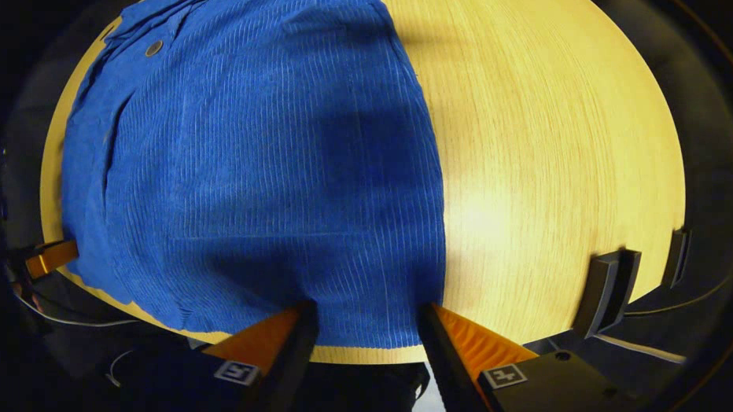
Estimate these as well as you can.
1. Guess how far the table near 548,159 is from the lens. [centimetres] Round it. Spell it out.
Thirteen centimetres
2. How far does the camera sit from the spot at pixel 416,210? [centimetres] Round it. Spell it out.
Thirteen centimetres
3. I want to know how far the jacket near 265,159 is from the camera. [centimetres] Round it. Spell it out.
Thirteen centimetres
